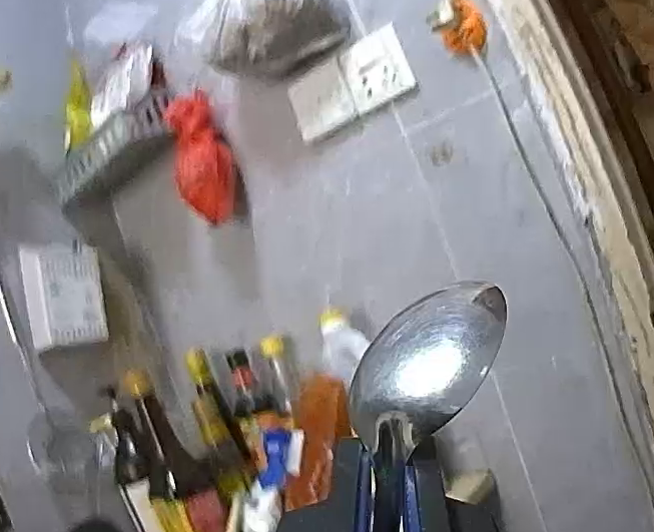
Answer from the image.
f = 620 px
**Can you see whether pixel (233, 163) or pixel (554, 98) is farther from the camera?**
Pixel (233, 163).

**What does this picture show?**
A gripper holds up a shiny metal spoon in front of a grey tiled wall, with bottles and other kitchen items nearby.

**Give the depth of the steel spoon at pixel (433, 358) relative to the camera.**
115 millimeters.

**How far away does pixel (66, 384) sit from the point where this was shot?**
885 millimeters.

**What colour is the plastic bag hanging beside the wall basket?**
Red

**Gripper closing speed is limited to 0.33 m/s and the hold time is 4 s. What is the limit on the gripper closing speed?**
0.33 m/s

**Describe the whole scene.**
The view is tilted and looks toward a grey tiled wall with a socket panel, a hanging basket, plastic bags and a white box on it. Several bottles, some with yellow caps, stand along the bottom. In front of them a gripper holds a spoon, and a cable runs down the right side near a worn door or window frame.

